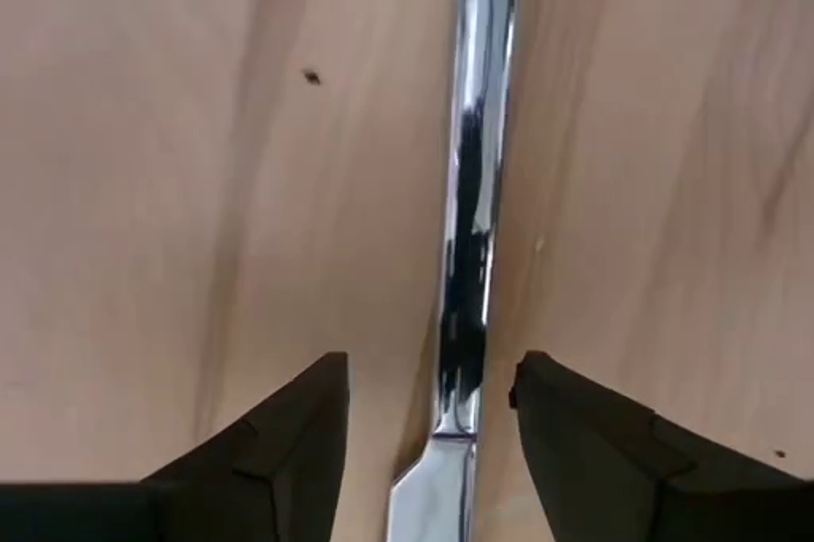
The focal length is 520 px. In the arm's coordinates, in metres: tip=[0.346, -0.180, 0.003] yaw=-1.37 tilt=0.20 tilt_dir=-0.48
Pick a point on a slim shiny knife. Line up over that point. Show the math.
Slim shiny knife: pixel (465, 286)
Where the gripper would land: (427, 372)
Error right in the image ≈ 0.007 m
Error up in the image ≈ 0.020 m
Image right, in the arm's axes = (cos(yaw), sin(yaw)) = (cos(-1.37), sin(-1.37)) = (0.199, -0.980)
Image up, in the arm's axes = (-sin(yaw), cos(yaw)) = (0.980, 0.199)
Move = error right * image right + error up * image up = 0.007 * (0.199, -0.980) + 0.020 * (0.980, 0.199) = (0.021, -0.003) m
New position = tip + move = (0.346, -0.180) + (0.021, -0.003) = (0.367, -0.183) m
Distance to move = sqrt(0.021^2 + (-0.003)^2) = 0.021 m
Already lined up (within 0.02 m)? 0.021 >= 0.02, so no
